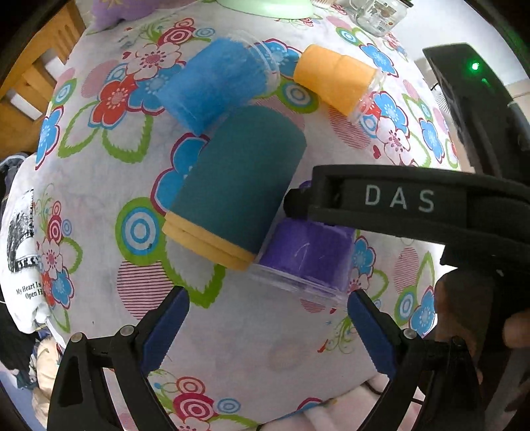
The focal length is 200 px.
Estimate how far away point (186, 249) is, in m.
0.16
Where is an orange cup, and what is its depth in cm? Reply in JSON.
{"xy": [335, 79], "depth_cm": 14.2}
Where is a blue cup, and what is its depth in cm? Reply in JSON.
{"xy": [212, 86], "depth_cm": 11.2}
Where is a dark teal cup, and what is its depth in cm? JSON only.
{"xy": [238, 196], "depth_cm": 11.4}
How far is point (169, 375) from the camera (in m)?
0.15
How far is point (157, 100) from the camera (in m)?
0.15
